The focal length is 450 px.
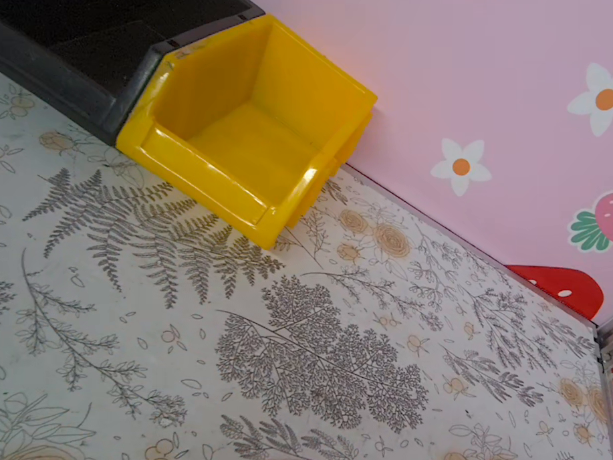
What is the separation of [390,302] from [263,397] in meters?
0.14

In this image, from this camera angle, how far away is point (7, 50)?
1.141 feet

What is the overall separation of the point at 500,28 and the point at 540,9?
0.04 m

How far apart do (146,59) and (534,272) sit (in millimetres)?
434

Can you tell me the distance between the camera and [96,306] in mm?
292

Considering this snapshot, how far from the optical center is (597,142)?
39.6 centimetres

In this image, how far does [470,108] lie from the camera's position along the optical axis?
1.415 ft

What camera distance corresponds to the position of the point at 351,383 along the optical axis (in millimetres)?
312

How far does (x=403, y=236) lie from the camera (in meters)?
0.44

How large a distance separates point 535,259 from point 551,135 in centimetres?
14.3

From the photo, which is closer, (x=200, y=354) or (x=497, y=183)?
(x=200, y=354)

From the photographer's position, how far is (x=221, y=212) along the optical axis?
13.23 inches

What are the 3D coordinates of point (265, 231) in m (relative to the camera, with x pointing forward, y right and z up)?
(0.327, -0.024, -0.002)

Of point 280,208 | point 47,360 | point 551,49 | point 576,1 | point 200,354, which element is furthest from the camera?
point 551,49

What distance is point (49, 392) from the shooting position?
254 mm

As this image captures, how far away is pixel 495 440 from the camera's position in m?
0.32

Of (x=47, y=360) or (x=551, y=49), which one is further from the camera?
(x=551, y=49)

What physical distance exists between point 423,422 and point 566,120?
0.976 ft

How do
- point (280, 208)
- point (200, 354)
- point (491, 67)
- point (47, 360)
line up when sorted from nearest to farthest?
point (47, 360), point (200, 354), point (280, 208), point (491, 67)

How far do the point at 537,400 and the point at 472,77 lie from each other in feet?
0.94

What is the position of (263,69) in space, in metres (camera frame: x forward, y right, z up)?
(0.458, -0.035, 0.141)

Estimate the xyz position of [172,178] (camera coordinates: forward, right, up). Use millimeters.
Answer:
(340, -86, 32)

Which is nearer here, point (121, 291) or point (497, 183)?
point (121, 291)
